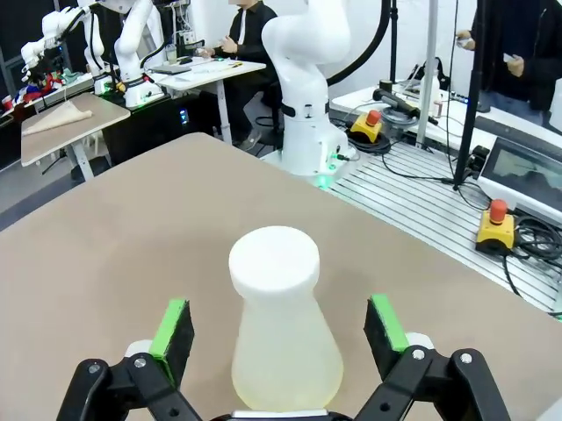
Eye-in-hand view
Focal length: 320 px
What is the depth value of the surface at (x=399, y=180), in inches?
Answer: Approximately 30.7 inches.
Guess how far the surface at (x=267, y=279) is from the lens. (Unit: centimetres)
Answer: Approximately 16.2 centimetres.
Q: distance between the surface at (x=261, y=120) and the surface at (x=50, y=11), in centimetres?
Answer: Approximately 350.8 centimetres.
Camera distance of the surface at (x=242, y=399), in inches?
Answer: Approximately 9.9 inches.
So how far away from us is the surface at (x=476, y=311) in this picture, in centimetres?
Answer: Approximately 31.1 centimetres.
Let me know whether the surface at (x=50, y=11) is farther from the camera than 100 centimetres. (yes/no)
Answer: Yes.
